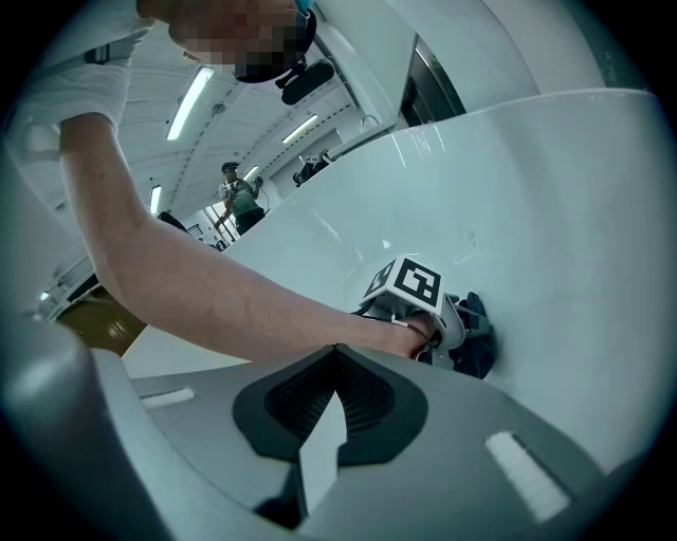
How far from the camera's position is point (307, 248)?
2.229ft

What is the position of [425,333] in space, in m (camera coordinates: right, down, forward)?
(0.095, 0.072, 0.153)

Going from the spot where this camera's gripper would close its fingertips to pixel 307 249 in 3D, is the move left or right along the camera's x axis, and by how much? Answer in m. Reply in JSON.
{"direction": "left", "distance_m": 0.124}

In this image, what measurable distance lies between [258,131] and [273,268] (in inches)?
180.04

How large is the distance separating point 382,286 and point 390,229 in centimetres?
62.5

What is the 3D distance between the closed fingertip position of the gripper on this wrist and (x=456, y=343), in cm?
13.7

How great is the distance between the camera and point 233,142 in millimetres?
2798

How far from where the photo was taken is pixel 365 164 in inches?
28.51

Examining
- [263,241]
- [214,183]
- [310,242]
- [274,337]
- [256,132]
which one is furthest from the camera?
[214,183]

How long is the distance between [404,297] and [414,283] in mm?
23

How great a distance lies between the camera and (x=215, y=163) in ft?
10.023

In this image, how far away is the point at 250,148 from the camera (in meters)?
3.516

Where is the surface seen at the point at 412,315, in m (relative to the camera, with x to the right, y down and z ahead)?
(0.086, 0.056, 0.170)

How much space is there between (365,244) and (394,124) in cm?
82.1

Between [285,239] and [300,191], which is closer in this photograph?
[285,239]

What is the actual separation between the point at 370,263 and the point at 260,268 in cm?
50.9

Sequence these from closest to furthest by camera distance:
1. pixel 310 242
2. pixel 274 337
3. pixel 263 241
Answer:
pixel 274 337 → pixel 263 241 → pixel 310 242

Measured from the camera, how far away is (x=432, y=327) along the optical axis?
0.154 meters

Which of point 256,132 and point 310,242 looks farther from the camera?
point 256,132

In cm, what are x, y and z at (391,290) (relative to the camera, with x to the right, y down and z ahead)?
(5.5, 2.4, 15.8)

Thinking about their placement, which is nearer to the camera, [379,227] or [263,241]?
[263,241]

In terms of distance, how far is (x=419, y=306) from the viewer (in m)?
0.149

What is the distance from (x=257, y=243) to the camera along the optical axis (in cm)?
48.7

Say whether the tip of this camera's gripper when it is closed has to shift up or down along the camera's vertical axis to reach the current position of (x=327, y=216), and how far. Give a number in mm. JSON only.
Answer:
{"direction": "up", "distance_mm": 316}

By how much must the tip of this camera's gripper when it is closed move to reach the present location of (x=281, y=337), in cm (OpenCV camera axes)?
(-4.3, 1.0, 2.5)

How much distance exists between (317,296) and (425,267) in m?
0.481

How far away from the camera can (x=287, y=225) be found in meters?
0.643
